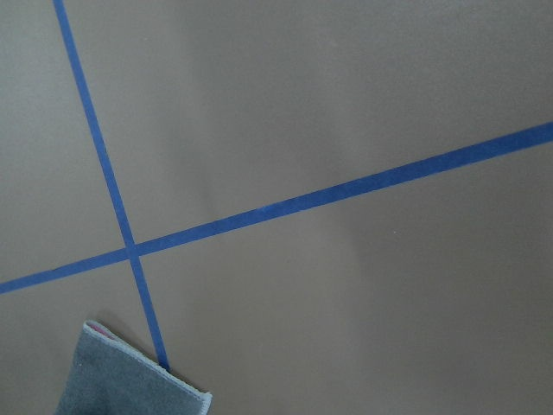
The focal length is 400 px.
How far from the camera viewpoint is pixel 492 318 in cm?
23.4

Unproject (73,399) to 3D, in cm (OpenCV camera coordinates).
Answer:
(-18.9, 17.9, 36.8)

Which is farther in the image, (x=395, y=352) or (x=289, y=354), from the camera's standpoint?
(x=289, y=354)

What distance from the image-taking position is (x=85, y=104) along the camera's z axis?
32.9cm

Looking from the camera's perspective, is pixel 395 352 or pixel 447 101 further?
pixel 395 352

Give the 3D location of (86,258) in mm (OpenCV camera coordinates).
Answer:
(-165, 45, 346)

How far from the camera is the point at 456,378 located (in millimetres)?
245

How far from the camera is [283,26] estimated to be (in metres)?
0.262

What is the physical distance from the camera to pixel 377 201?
0.251 metres

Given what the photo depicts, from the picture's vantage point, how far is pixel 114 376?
1.132 ft

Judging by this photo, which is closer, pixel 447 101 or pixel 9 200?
pixel 447 101

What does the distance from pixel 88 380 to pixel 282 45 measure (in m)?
0.329

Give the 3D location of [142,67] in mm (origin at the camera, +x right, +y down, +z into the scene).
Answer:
(-103, -106, 305)

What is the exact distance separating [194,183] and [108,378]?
0.638 feet

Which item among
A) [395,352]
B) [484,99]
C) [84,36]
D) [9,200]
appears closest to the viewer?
[484,99]

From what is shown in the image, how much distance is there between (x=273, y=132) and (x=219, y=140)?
0.042 metres

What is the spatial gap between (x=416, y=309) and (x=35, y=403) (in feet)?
1.240

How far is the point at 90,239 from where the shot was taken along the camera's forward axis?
34.3 centimetres

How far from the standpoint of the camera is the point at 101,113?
32.4 cm

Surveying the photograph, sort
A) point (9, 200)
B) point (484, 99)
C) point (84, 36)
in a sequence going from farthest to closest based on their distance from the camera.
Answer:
point (9, 200), point (84, 36), point (484, 99)

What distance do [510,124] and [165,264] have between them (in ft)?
0.835

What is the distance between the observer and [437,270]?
0.243 metres

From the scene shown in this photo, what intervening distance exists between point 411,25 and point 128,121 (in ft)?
0.709
